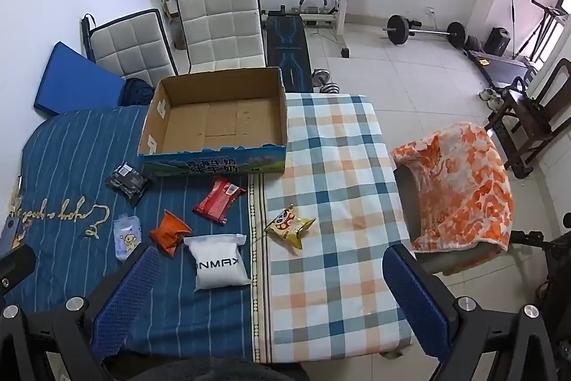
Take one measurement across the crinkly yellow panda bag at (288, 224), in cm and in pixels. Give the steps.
True size ~ 7.0 cm
Opposite edges: (275, 217), (304, 233)
Apparent size = sqrt((304 - 275)**2 + (233 - 217)**2) = 33 px
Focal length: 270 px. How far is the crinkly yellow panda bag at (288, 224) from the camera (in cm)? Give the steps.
Depth = focal length * true size / apparent size = 270 * 7.0 / 33 = 57.3 cm
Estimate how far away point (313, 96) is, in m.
0.757
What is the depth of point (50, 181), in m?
0.619
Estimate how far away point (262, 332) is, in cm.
45.7
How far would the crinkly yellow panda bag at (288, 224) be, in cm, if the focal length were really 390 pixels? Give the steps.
Depth = focal length * true size / apparent size = 390 * 7.0 / 33 = 82.7 cm
